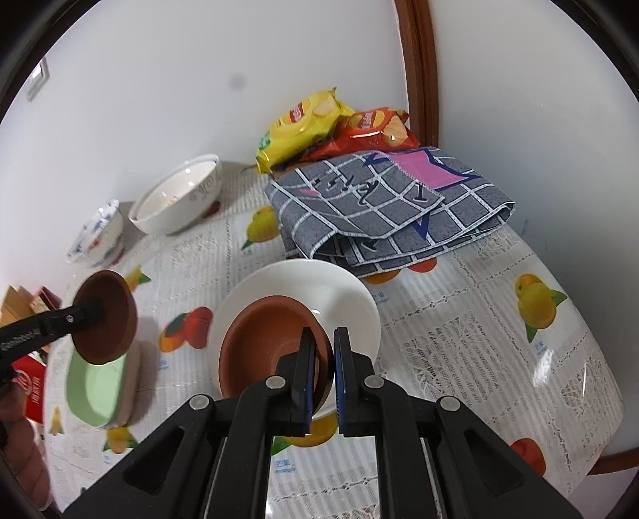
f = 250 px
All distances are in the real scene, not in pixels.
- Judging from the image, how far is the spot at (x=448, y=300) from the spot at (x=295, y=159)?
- roughly 0.339 metres
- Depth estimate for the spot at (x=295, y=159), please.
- roughly 0.401 metres
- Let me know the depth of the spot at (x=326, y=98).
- roughly 0.325 metres
